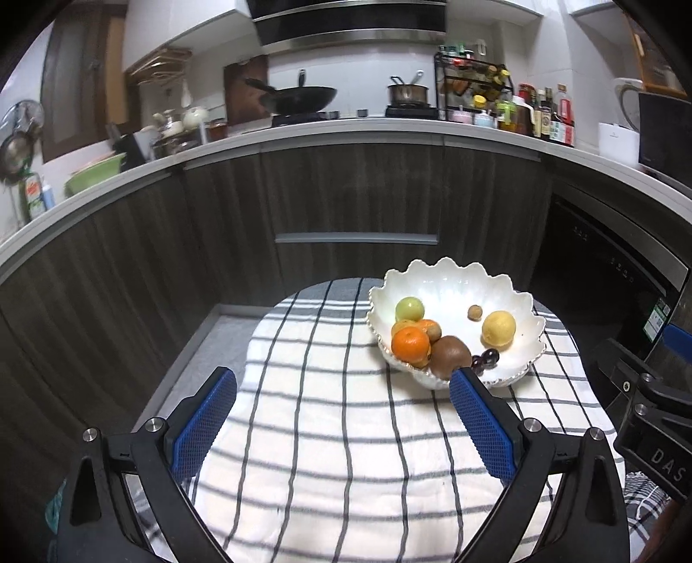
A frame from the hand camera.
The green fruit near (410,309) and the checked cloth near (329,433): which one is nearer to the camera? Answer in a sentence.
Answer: In the comparison between the green fruit near (410,309) and the checked cloth near (329,433), the closer to the camera is the checked cloth.
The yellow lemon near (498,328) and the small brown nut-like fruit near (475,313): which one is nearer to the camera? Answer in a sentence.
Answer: In the comparison between the yellow lemon near (498,328) and the small brown nut-like fruit near (475,313), the closer to the camera is the yellow lemon.
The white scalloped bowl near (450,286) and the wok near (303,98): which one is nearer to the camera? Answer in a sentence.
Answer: In the comparison between the white scalloped bowl near (450,286) and the wok near (303,98), the closer to the camera is the white scalloped bowl.
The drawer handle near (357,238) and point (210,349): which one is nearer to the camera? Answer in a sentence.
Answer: In the comparison between the drawer handle near (357,238) and point (210,349), the closer to the camera is the drawer handle near (357,238).
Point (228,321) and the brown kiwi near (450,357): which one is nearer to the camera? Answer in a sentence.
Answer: In the comparison between point (228,321) and the brown kiwi near (450,357), the closer to the camera is the brown kiwi near (450,357).
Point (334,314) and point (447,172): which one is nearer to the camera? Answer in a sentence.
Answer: In the comparison between point (334,314) and point (447,172), the closer to the camera is point (334,314).
